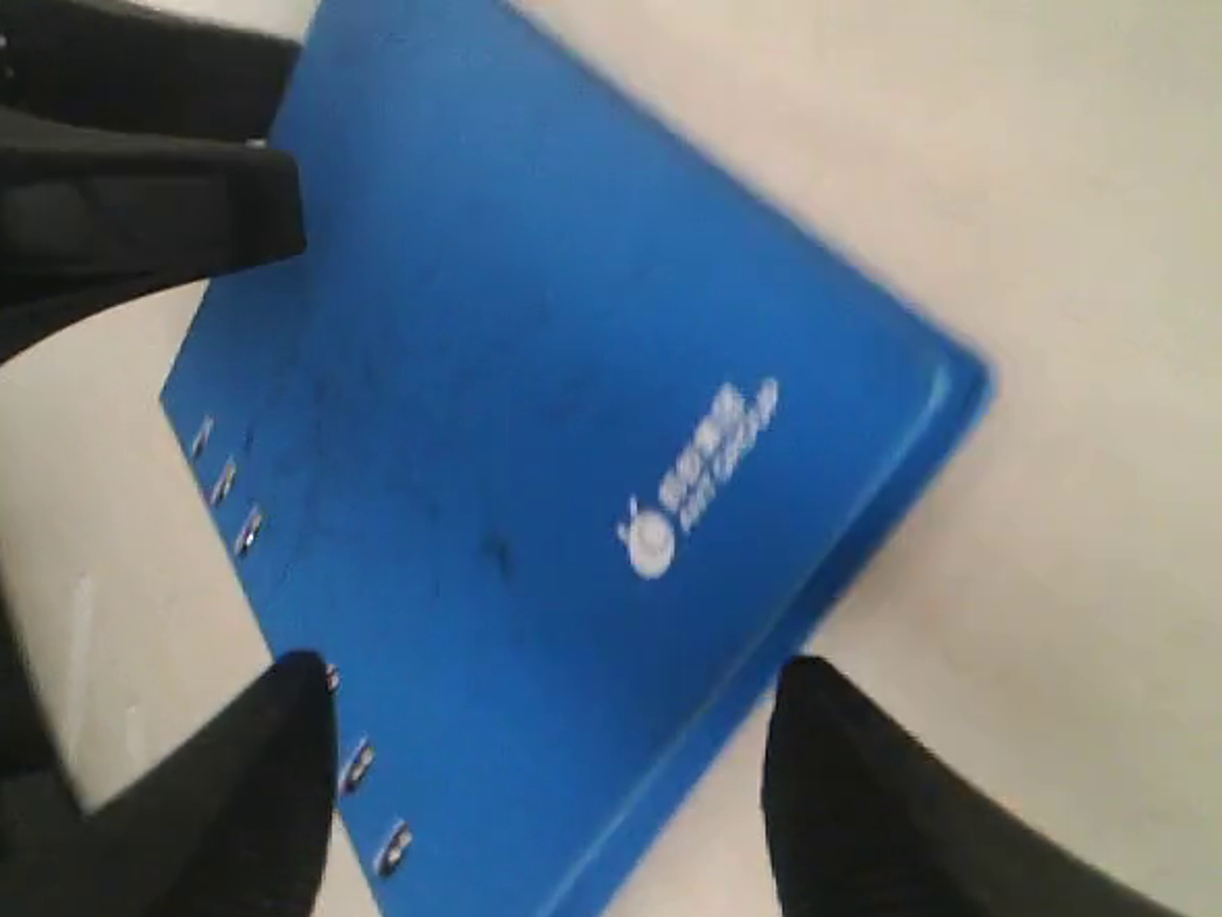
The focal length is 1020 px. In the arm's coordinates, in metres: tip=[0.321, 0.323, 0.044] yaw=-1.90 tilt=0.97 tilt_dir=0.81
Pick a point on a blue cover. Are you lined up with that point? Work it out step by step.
Blue cover: pixel (569, 426)
Going straight down, the gripper lands at: (737, 690)
Error right in the image ~ -0.036 m
Error up in the image ~ 0.036 m
Image right, in the arm's axes = (cos(yaw), sin(yaw)) = (cos(-1.90), sin(-1.90)) = (-0.323, -0.946)
Image up, in the arm's axes = (-sin(yaw), cos(yaw)) = (0.946, -0.323)
Move = error right * image right + error up * image up = -0.036 * (-0.323, -0.946) + 0.036 * (0.946, -0.323) = (0.046, 0.022) m
New position = tip + move = (0.321, 0.323) + (0.046, 0.022) = (0.367, 0.345) m
Length of the move = sqrt(0.046**2 + 0.022**2) = 0.051 m
Lined up (within 0.02 m)? 0.051 >= 0.02, so no
